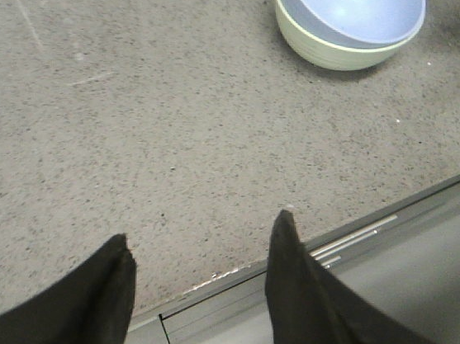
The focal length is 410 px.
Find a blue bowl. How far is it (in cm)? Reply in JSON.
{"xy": [351, 21], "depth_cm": 41.5}
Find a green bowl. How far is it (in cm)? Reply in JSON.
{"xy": [327, 55], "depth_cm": 34.9}
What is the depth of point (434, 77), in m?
0.398
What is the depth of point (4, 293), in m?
0.291
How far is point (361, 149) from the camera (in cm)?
35.9
